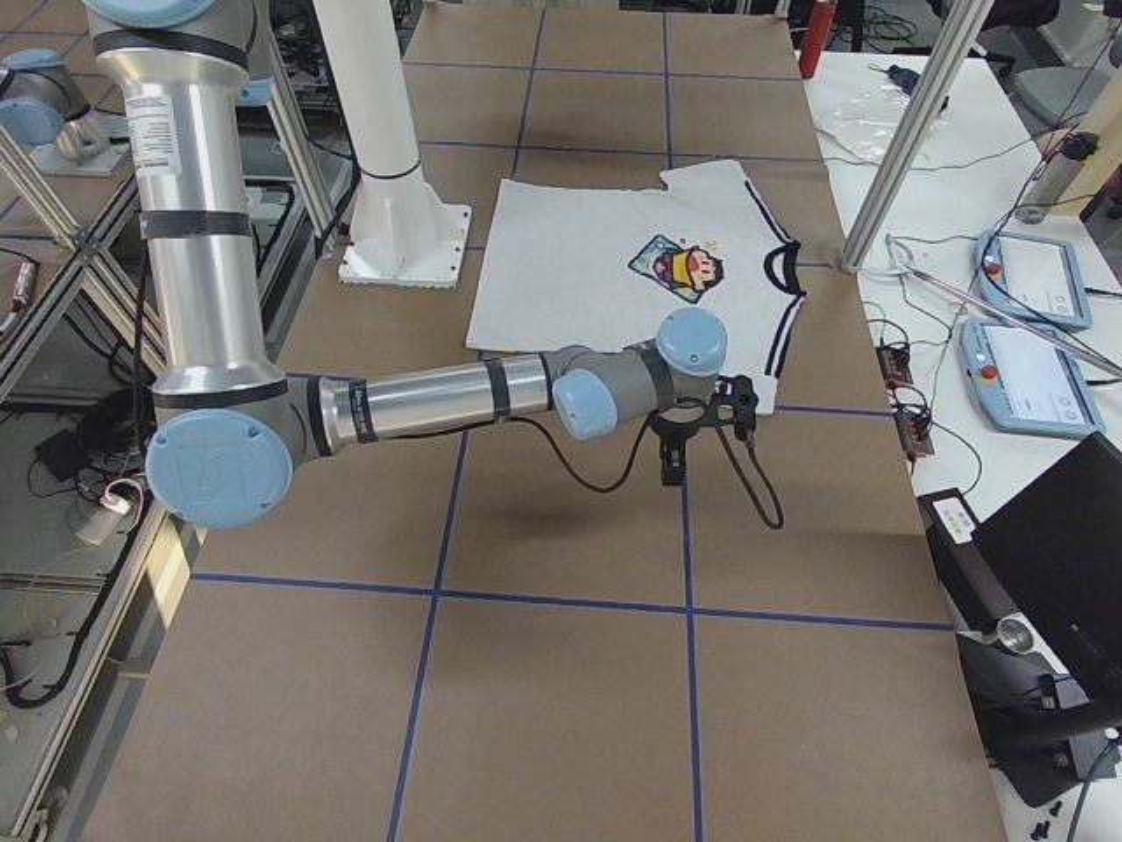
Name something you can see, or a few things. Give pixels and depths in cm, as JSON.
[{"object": "black laptop computer", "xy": [1050, 553], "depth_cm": 88.0}, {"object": "black monitor stand", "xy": [1042, 728], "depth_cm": 88.5}, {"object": "orange black adapter box", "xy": [893, 360], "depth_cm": 138.3}, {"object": "aluminium frame post", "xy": [952, 35], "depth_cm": 102.5}, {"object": "red bottle", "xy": [817, 28], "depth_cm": 199.6}, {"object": "metal reacher grabber tool", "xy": [900, 256], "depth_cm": 162.0}]
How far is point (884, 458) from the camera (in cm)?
116.6
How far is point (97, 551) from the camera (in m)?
1.830
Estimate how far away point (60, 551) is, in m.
1.838
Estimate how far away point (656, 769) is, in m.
0.884
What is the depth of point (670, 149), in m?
1.713
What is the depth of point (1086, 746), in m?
0.949
